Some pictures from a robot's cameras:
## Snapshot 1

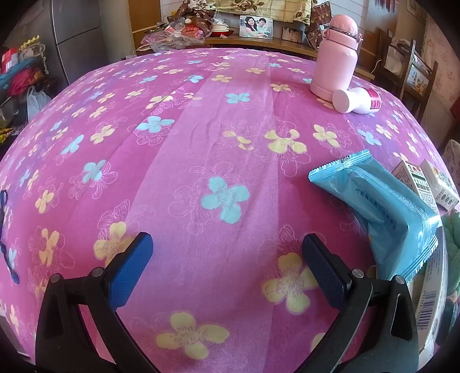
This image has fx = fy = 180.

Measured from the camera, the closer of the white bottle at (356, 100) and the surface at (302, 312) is the surface at (302, 312).
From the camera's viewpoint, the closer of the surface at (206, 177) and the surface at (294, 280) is the surface at (294, 280).
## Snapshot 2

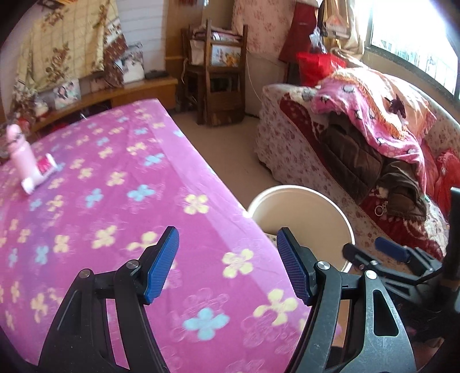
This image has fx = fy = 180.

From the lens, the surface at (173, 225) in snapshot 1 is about 12cm away.
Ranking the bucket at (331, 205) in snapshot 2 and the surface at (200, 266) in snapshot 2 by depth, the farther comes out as the bucket at (331, 205) in snapshot 2.
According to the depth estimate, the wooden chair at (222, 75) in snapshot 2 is 122cm from the camera.
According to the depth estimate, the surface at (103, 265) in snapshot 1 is 10cm from the camera.
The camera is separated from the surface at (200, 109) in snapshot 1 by 21cm.
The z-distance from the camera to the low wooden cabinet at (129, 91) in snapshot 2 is 104cm.
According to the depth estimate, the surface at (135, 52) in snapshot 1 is 121cm from the camera.
